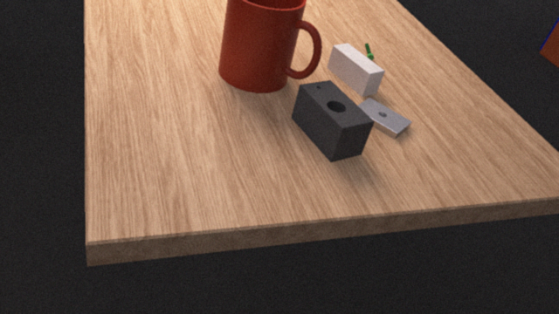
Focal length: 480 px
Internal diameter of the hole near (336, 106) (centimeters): 2
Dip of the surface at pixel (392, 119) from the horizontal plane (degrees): 0
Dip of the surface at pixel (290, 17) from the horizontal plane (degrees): 90
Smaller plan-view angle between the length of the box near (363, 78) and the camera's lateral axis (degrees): 55
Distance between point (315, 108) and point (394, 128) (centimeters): 11
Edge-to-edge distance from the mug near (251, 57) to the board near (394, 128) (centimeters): 6
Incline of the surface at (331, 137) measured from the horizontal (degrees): 90
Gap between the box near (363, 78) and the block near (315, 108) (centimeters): 8
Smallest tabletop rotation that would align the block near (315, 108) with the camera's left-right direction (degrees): 60
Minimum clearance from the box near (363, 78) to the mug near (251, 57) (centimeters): 7
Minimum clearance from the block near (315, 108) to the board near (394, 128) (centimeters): 4
